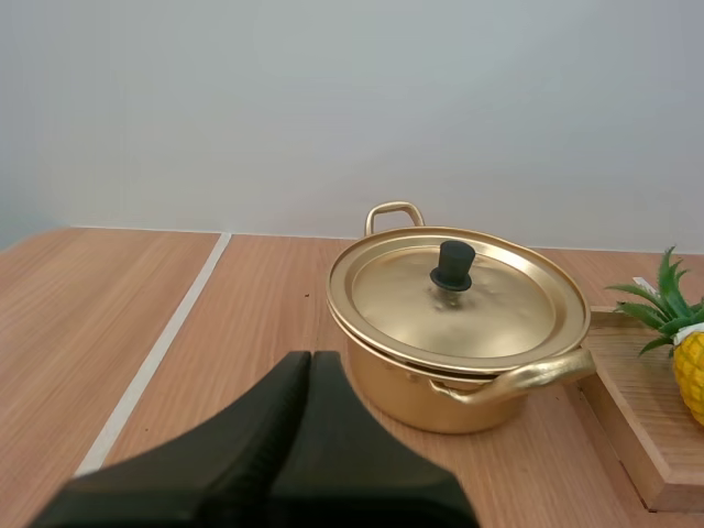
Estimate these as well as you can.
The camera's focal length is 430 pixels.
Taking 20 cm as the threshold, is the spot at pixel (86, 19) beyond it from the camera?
Yes
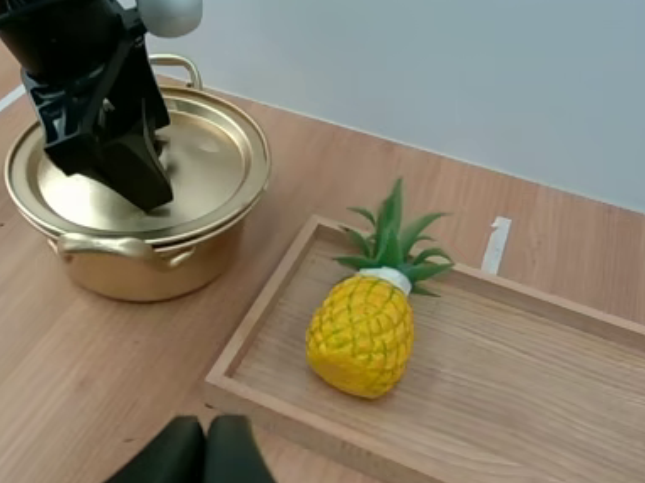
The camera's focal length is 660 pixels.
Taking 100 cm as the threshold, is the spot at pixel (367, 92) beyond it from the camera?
No
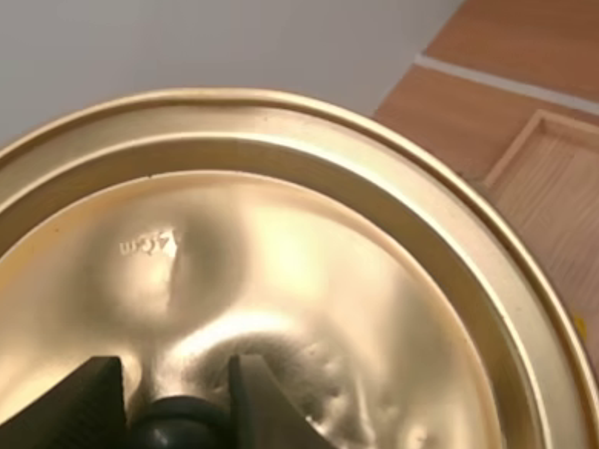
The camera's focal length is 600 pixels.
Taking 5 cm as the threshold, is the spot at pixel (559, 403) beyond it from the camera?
Yes
